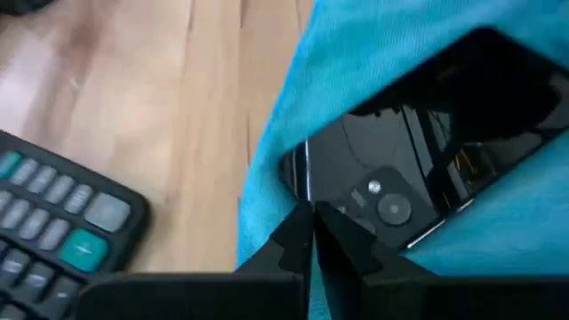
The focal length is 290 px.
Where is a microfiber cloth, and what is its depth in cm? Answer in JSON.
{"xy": [339, 66], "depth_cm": 18.6}
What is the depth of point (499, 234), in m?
0.128
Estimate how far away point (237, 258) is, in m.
0.152
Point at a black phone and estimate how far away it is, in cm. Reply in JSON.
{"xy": [400, 164], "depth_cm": 15.2}
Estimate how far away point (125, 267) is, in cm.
16.3
